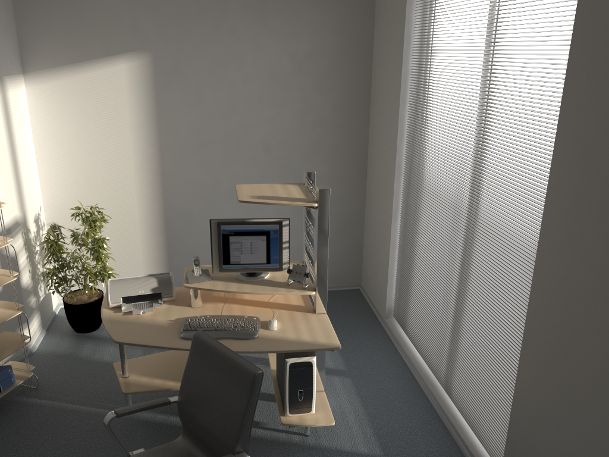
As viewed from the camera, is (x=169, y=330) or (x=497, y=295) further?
(x=169, y=330)

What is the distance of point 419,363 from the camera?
4110 millimetres

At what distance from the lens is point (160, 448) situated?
2.56 meters

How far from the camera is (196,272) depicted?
351 centimetres

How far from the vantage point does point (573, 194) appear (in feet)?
7.19

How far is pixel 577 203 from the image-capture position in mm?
2165

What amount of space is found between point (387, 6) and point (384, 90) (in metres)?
0.67

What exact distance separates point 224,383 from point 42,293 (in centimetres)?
297

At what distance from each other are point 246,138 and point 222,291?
1.92 metres

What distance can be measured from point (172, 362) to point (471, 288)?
6.78 ft

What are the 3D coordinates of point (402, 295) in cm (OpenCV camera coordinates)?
(84, 57, 449)

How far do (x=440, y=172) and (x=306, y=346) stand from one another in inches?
59.8

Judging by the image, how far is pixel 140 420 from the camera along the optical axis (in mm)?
3517

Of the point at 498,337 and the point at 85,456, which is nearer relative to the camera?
the point at 498,337

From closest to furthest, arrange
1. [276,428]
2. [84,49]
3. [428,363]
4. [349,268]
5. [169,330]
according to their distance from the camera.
[169,330] < [276,428] < [428,363] < [84,49] < [349,268]

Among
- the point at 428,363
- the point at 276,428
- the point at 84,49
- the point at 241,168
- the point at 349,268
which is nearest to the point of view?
the point at 276,428

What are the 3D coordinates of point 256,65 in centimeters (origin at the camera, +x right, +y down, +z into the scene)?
(-43, -144, 466)

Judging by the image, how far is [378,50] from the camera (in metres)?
4.64

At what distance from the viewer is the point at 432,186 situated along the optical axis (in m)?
3.76

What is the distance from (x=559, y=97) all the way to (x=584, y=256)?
2.37 feet

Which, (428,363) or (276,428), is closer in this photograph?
(276,428)

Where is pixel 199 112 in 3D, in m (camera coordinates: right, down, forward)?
(-0.94, -1.03, 4.71)

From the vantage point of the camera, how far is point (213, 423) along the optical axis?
93.6 inches
